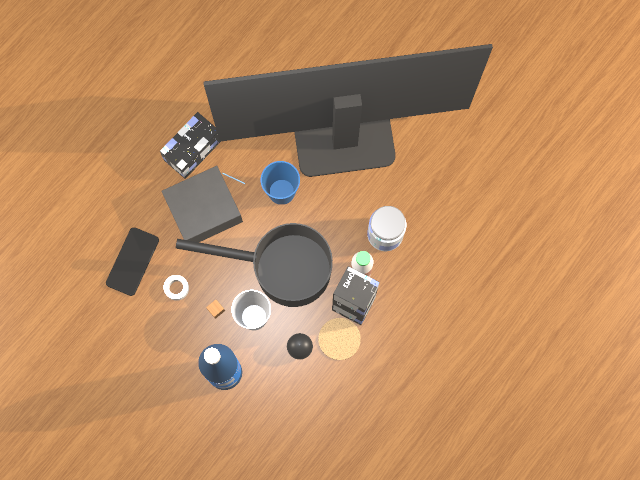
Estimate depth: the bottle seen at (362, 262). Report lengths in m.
2.32
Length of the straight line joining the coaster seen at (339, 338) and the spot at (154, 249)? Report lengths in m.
0.46
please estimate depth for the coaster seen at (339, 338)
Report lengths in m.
2.42
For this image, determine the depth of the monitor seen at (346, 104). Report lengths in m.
2.25
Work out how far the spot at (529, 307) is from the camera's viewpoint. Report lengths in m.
2.44
